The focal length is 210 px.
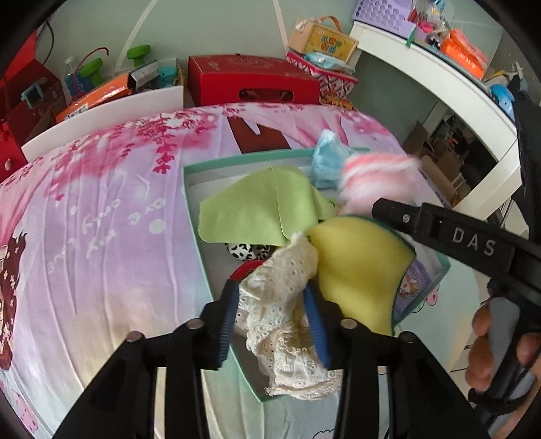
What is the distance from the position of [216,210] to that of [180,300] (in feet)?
0.27

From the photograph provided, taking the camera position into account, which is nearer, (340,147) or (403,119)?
(340,147)

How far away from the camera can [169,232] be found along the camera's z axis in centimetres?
18.9

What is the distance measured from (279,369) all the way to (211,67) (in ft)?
1.83

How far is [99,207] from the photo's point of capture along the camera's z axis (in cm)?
18.2

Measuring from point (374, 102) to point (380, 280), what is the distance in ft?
3.99

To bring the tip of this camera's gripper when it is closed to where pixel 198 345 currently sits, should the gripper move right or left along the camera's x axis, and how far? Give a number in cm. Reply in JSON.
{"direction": "left", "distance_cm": 2.8}

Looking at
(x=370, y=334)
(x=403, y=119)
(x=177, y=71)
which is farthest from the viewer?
(x=403, y=119)

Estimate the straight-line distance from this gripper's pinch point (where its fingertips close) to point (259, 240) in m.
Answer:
0.05

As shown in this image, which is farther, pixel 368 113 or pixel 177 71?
pixel 368 113

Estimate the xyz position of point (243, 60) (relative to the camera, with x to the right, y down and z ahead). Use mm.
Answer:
(-72, -484, 434)

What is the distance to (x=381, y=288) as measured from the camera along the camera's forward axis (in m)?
0.11

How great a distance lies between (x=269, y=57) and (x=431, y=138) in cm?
157.9

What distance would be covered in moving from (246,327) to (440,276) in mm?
255

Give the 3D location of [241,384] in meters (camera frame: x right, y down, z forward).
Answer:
(-0.023, 0.123, 0.134)

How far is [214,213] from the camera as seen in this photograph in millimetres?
148

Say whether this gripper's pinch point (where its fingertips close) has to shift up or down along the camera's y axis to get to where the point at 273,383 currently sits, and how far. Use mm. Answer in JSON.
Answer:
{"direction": "down", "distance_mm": 67}

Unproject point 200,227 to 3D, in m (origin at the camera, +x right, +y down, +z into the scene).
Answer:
(-0.050, -0.004, 0.144)

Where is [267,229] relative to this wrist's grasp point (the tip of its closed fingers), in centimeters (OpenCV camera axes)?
(-0.1, -3.7, 3.9)

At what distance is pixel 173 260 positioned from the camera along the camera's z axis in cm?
17.6

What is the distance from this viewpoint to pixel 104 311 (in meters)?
0.13

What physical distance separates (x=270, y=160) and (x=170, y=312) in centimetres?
20.1

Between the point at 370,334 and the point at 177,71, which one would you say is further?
the point at 177,71

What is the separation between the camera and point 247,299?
0.14 m

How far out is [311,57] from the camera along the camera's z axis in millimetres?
454

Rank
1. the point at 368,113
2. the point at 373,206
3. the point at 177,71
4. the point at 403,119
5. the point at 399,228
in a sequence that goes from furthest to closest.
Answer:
the point at 403,119 → the point at 368,113 → the point at 177,71 → the point at 373,206 → the point at 399,228

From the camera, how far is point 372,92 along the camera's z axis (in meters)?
0.82
